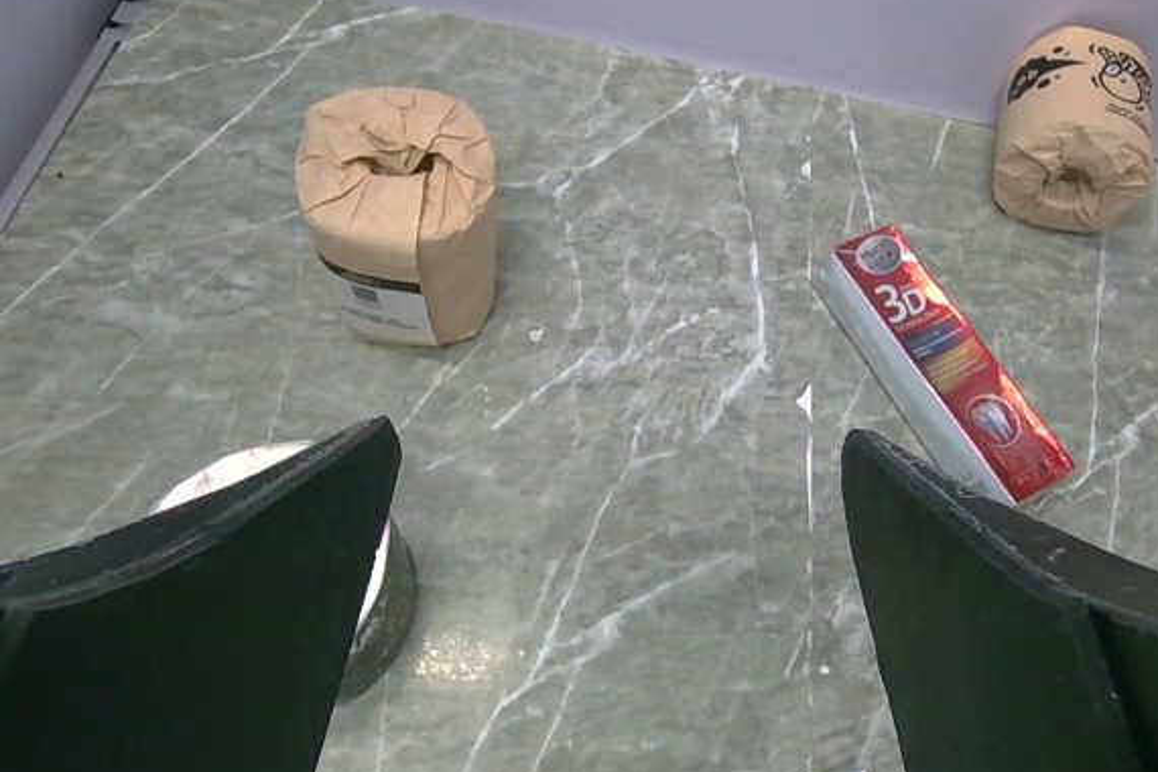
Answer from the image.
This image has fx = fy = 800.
The depth of the tan paper towel roll seen at [1071, 161] is 0.552 m.
Measured end to end, the tan paper towel roll seen at [1071, 161] is approximately 0.146 m.
